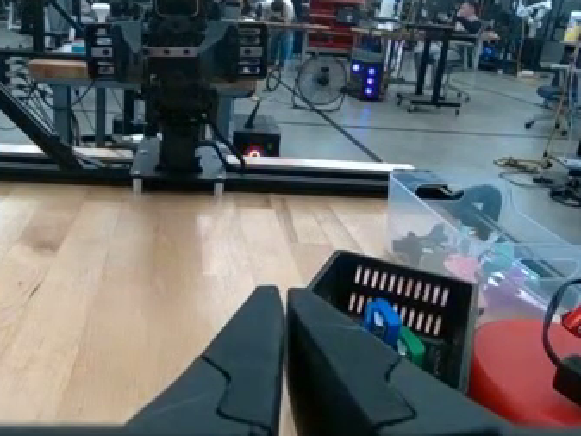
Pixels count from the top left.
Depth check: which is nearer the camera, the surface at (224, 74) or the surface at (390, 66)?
The surface at (224, 74) is in front.
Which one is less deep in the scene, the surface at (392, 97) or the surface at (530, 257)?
The nearer one is the surface at (530, 257).
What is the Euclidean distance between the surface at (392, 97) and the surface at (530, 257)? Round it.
About 446 centimetres.
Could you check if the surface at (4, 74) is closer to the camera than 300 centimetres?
yes
